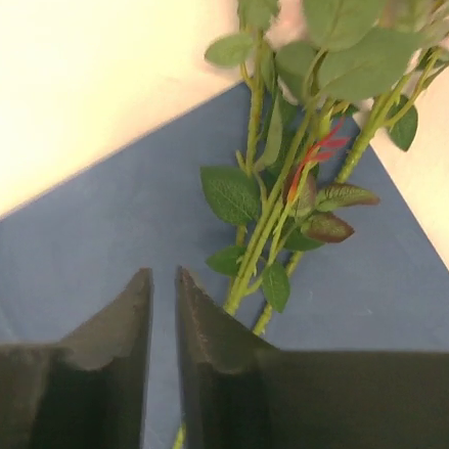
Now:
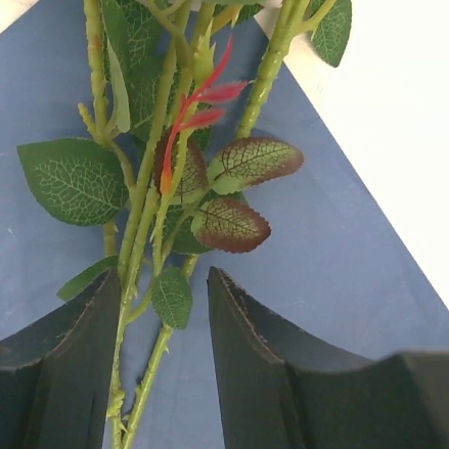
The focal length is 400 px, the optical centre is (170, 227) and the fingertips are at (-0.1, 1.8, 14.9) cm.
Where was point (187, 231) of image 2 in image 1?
[296, 234]
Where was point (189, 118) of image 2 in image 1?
[313, 155]
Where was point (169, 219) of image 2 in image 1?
[286, 222]
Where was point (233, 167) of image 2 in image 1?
[332, 197]
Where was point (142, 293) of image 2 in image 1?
[258, 274]
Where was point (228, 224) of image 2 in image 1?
[326, 227]
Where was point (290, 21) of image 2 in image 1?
[376, 119]
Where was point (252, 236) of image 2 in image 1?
[341, 235]
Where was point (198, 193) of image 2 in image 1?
[308, 210]
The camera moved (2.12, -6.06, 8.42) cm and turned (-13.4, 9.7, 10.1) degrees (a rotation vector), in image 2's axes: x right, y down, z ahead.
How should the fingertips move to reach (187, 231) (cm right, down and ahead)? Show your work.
Same point in image 1: (296, 234)
Lens distortion: small
Corrected for the turn = (296, 234) rotated by (13.4, -9.7, -10.1) degrees = (218, 124)
Disparity in y = 124 − 231 = -107 px
Pixels from centre = 124 − 227 = -103 px
Depth = (focal length × move down − pixels from centre × move ahead) / disparity = (400 × (-6.06) − (-103) × 8.42) / (-107) = (-2424 − (-867.26)) / (-107) = -1556.74 / (-107) = 14.5 cm
Right of the camera = (x − centre x) × depth / focal length = (187 − 170) × 14.5 / 400 = 0.6 cm
Down from the camera = (y − centre y) × depth / focal length = (231 − 227) × 14.5 / 400 = 0.1 cm
From the fingertips = (right, down, depth) − fingertips = (0.6, 0.1, 14.5) − (-0.1, 1.8, 14.9) = (0.7, -1.7, -0.4) cm
Between the fingers? maybe
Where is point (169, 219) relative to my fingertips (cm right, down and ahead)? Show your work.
Same point in image 1: (286, 222)
Lens distortion: small
Corrected for the turn = (286, 222) rotated by (13.4, -9.7, -10.1) degrees = (207, 114)
Disparity in y = 114 − 219 = -105 px
Pixels from centre = 114 − 227 = -113 px
Depth = (focal length × move down − pixels from centre × move ahead) / disparity = (400 × (-6.06) − (-113) × 8.42) / (-105) = (-2424 − (-951.46)) / (-105) = -1472.54 / (-105) = 14.0 cm
Right of the camera = (x − centre x) × depth / focal length = (169 − 170) × 14.0 / 400 = 0.0 cm
Down from the camera = (y − centre y) × depth / focal length = (219 − 227) × 14.0 / 400 = -0.3 cm
From the fingertips = (right, down, depth) − fingertips = (0.0, -0.3, 14.0) − (-0.1, 1.8, 14.9) = (0.1, -2.1, -0.9) cm
Between the fingers? no
